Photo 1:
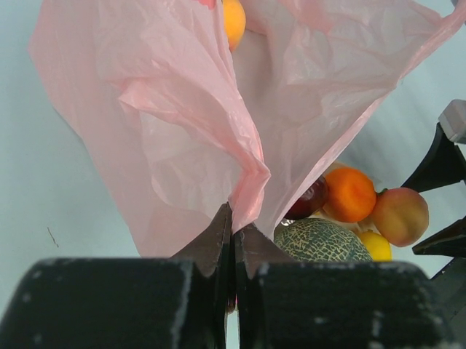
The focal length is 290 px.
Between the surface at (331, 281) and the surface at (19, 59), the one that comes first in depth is the surface at (331, 281).
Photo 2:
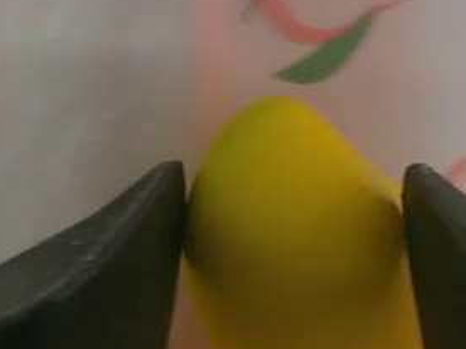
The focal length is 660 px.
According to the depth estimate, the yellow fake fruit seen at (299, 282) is 13.5 cm from the camera.
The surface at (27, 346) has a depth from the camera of 6.8 cm.
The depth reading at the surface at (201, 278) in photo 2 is 14.4 cm.
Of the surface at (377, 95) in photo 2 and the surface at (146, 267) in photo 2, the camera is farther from the surface at (377, 95) in photo 2.
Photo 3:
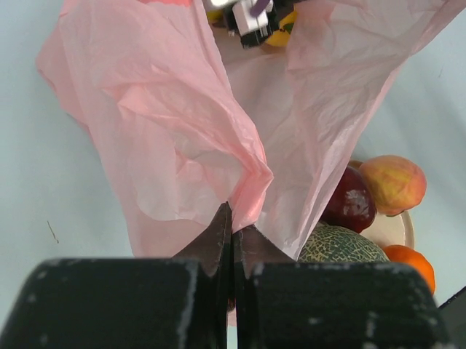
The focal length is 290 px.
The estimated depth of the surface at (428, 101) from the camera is 44.6 cm.
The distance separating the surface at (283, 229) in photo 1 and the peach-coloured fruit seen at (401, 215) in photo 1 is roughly 15.7 cm.
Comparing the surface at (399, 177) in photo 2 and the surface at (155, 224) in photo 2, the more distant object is the surface at (399, 177) in photo 2.
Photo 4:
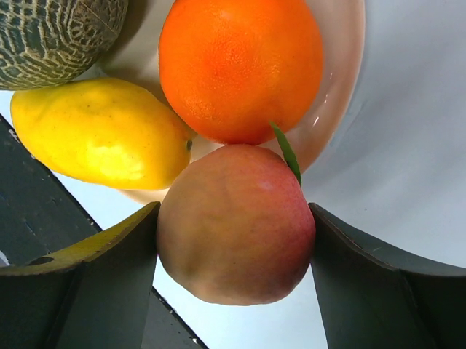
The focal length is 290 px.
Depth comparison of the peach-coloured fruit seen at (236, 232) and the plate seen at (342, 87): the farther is the plate.
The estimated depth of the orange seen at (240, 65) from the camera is 10.7 cm.
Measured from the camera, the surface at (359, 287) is 8.2 cm away.
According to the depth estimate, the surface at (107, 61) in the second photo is 15.5 cm from the camera.
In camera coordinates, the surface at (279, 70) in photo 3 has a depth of 38.1 cm.
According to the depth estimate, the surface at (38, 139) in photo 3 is 29.8 cm from the camera.
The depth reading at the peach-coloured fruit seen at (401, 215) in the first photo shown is 35.8 cm.
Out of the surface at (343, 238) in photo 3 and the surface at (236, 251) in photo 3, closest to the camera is the surface at (236, 251) in photo 3.
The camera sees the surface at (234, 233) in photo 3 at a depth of 10.4 cm.
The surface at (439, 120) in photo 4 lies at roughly 14.7 cm from the camera.
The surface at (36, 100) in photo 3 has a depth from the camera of 30.3 cm.
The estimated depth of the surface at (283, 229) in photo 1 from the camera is 33.0 cm.
